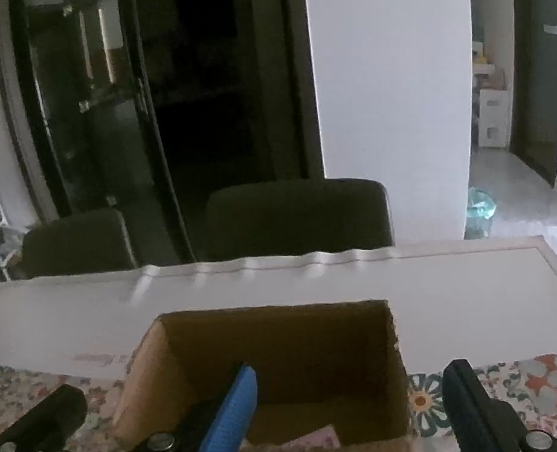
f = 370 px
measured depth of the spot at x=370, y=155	141 cm
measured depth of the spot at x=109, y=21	137 cm
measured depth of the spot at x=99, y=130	164 cm
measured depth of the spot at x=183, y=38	143 cm
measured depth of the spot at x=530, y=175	255 cm
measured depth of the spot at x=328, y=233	69 cm
